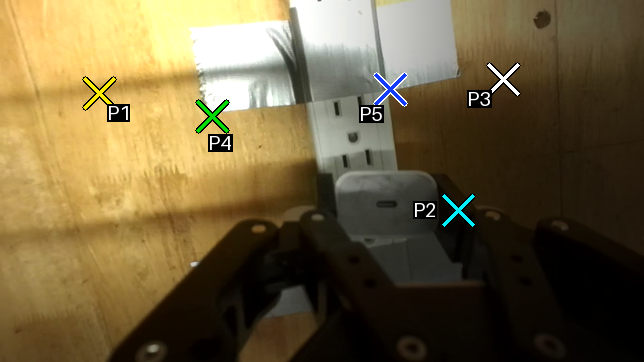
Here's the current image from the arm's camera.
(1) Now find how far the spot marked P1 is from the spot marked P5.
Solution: approx. 17.3cm
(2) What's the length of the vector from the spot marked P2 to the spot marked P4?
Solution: approx. 15.4cm
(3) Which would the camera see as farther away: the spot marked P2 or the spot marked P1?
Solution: the spot marked P1
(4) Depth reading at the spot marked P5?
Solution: approx. 22.2cm
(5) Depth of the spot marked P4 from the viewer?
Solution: approx. 22.3cm
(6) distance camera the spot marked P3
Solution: approx. 22.2cm
